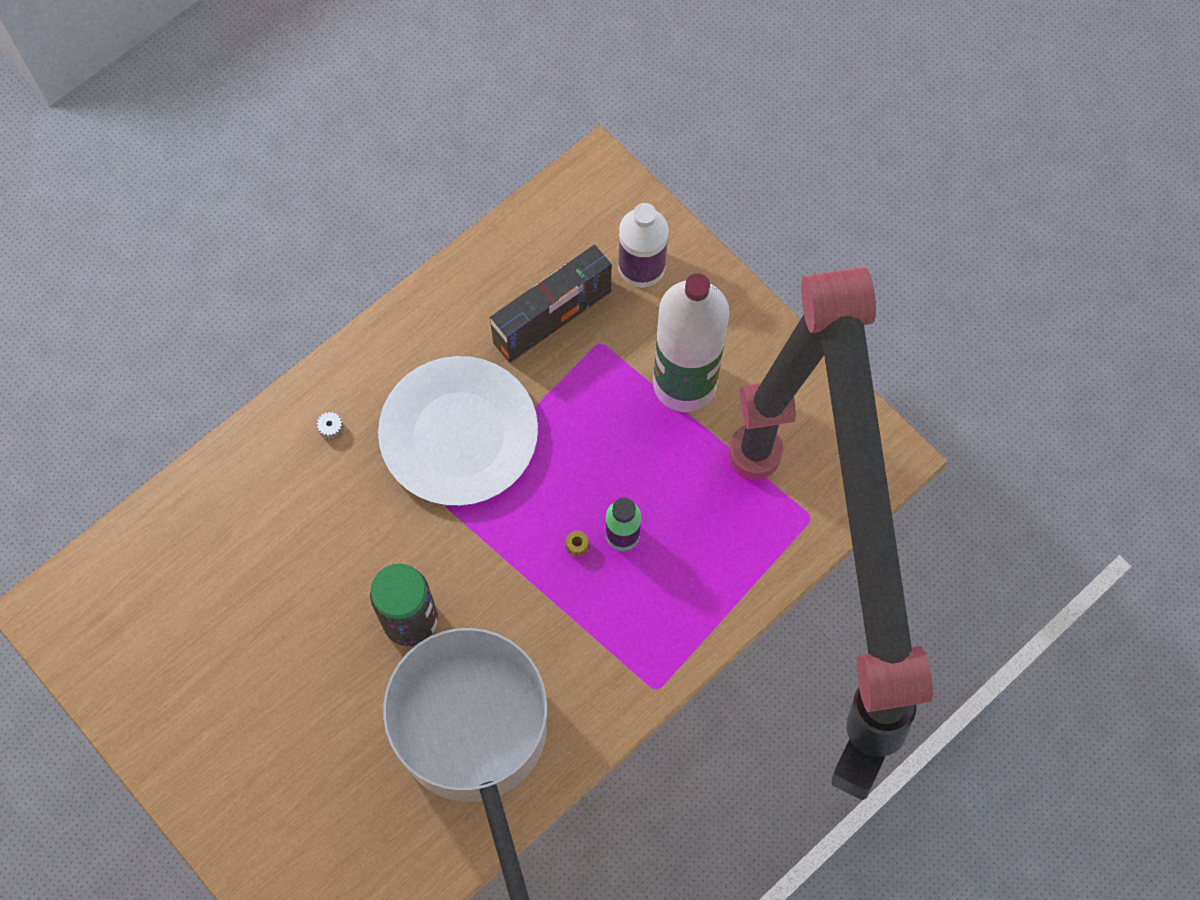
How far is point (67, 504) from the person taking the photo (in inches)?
115.26

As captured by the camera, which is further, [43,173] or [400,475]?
[43,173]

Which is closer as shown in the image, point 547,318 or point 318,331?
point 547,318

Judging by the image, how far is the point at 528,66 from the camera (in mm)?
3227

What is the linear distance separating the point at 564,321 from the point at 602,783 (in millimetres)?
818

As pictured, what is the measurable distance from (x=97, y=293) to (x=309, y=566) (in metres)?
1.04

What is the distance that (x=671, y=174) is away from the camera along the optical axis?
3149 millimetres

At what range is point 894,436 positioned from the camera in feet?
7.66

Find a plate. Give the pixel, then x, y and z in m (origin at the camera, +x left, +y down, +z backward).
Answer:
(458, 430), at (0.193, -0.027, -2.330)

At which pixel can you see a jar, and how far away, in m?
(404, 604), 2.098 m

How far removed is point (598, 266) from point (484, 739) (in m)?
0.65

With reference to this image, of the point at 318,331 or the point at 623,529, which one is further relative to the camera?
the point at 318,331

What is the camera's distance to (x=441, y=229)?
3109 mm

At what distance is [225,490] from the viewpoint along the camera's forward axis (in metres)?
2.30

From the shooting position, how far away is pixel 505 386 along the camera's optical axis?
233.9 cm

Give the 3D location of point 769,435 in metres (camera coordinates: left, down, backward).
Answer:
(-0.217, -0.019, -2.194)

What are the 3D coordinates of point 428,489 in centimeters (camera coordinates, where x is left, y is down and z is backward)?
(22.9, 5.3, -228.8)

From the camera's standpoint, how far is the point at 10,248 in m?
3.09

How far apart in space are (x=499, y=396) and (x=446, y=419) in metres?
0.08
